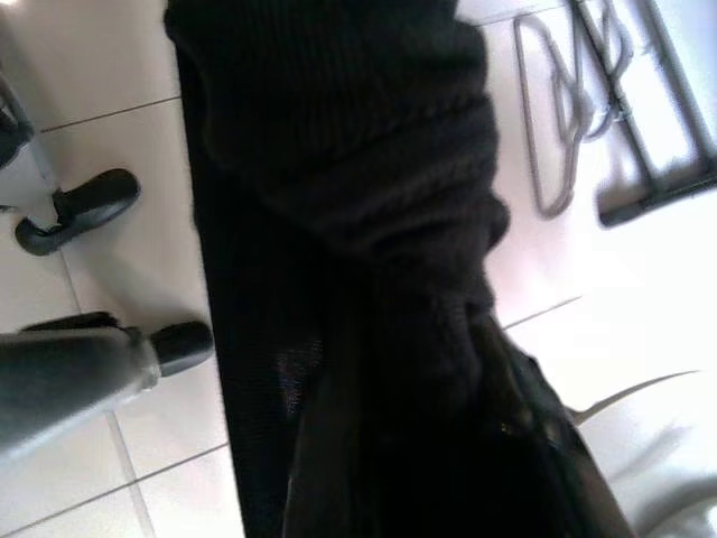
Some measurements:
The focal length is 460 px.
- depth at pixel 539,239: 32.5 in.
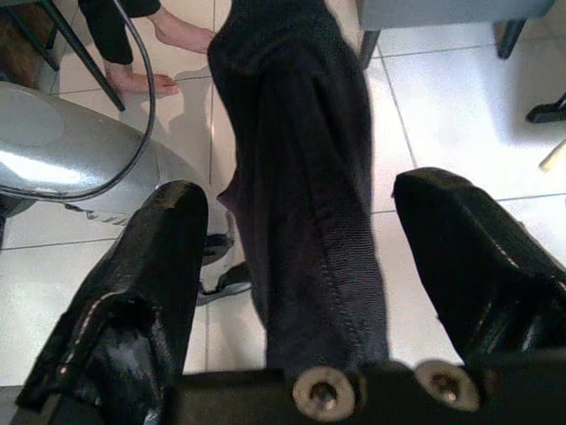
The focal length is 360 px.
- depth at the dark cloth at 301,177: 4.1 in.
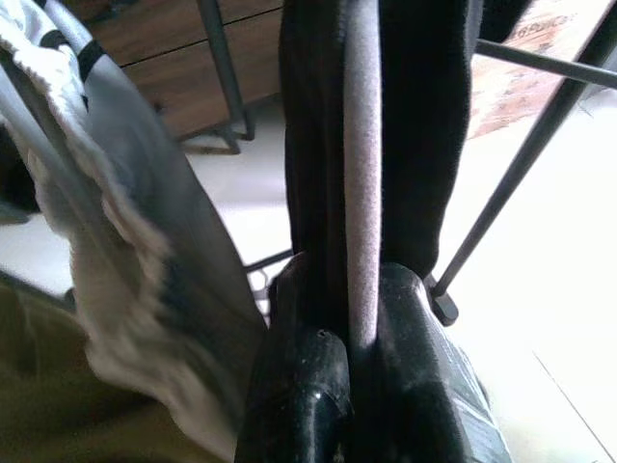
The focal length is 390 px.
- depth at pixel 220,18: 26.2 in.
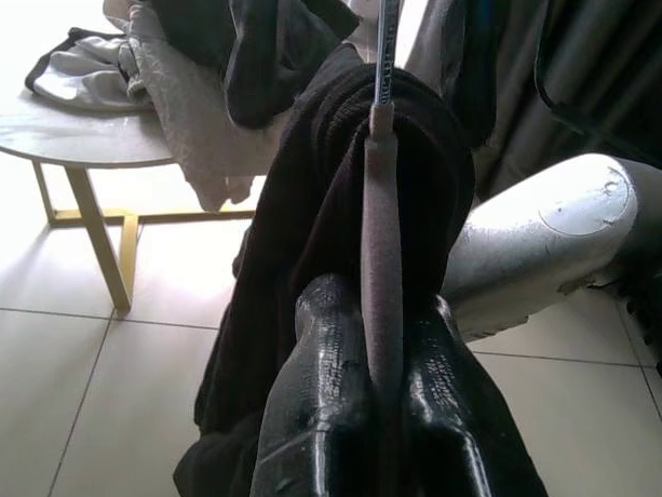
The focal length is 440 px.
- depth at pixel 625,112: 36.5 in.
